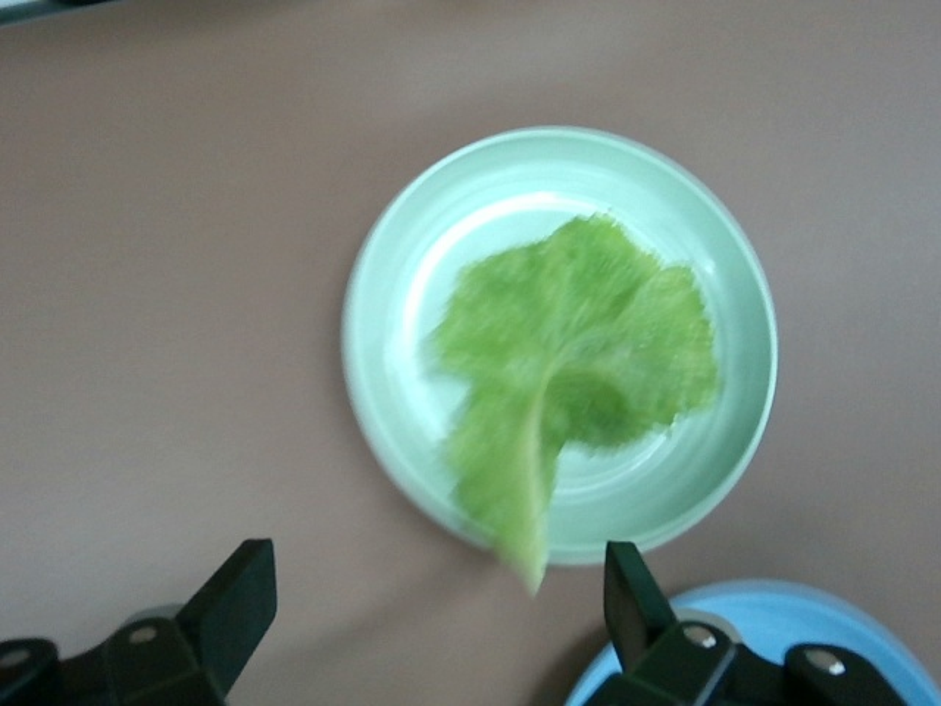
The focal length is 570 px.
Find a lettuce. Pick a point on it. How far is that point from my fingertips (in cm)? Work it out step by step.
Where the fingertips would meet: at (439, 574), depth ≈ 16.4 cm
Lettuce: at (568, 366), depth ≈ 25.5 cm
Forward = object depth − fingertip depth = 25.5 − 16.4 = 9.1 cm
Right of the fingertips ≈ 5.2 cm
Down from the fingertips ≈ -5.9 cm
Distance = √(forward² + right² + down²) = √(9.1² + 5.2² + (-5.9)²) = 12.0 cm
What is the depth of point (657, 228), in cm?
29.1
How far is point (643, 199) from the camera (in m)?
0.289
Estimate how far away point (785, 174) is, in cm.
31.6
